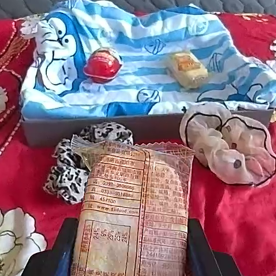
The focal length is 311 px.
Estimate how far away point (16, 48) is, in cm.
49.6
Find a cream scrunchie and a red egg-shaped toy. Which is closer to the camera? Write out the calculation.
Cream scrunchie: at (227, 149), depth: about 29.3 cm
Red egg-shaped toy: at (103, 63), depth: about 40.9 cm
Comparison: 29.3 < 40.9
Closer to the camera: cream scrunchie
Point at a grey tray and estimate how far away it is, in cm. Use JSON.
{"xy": [49, 130], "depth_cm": 33.4}
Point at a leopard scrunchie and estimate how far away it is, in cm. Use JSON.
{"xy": [66, 164], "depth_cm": 30.2}
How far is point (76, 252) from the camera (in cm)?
9.6
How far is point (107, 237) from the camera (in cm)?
10.0
